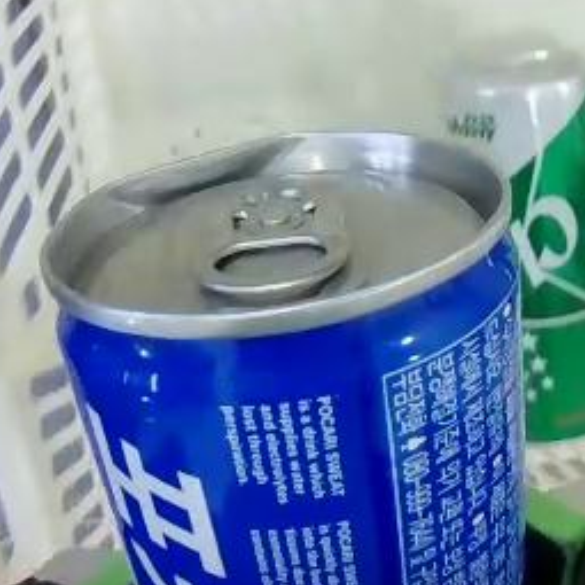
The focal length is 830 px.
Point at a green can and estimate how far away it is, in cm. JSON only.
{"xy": [519, 99], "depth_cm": 25.0}
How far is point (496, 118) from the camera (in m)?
0.253
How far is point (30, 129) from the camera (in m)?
0.228
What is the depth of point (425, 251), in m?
0.088
